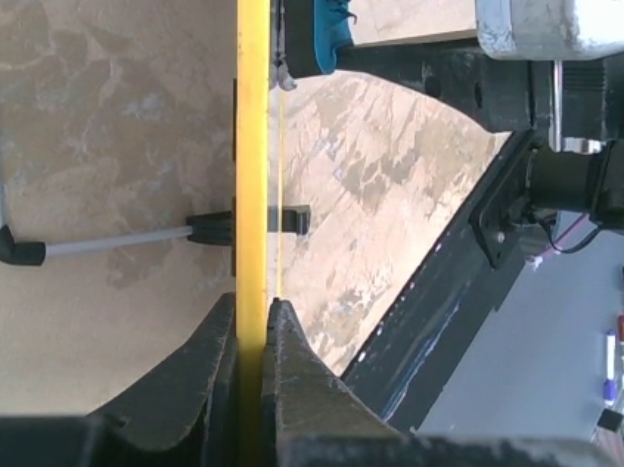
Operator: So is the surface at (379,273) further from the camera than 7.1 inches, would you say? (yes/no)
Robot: yes
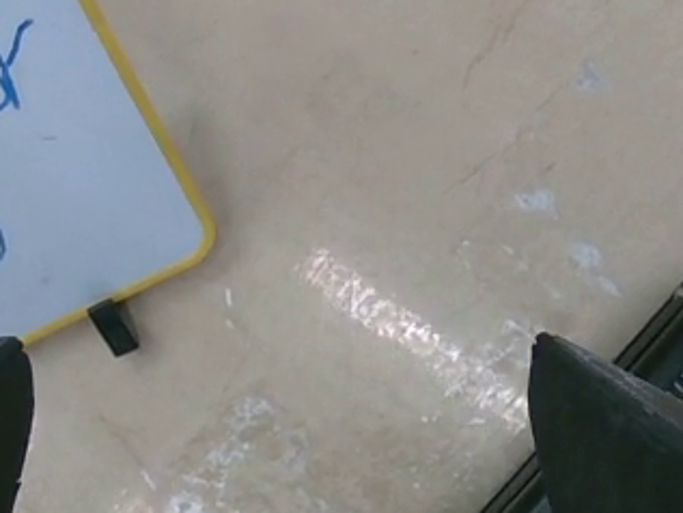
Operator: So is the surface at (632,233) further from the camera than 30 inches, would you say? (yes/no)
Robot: no
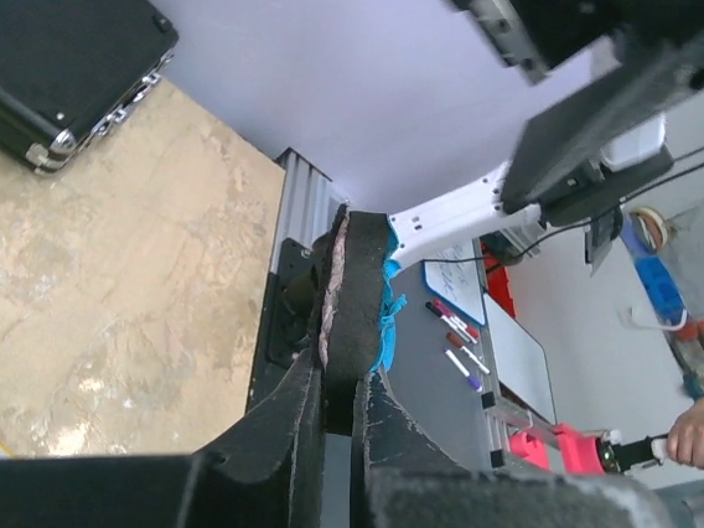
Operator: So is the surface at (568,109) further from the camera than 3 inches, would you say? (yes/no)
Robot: yes
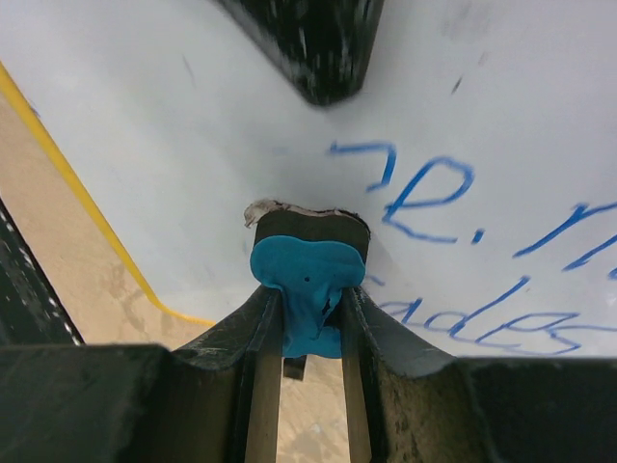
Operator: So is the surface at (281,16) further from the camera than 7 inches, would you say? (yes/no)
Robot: no
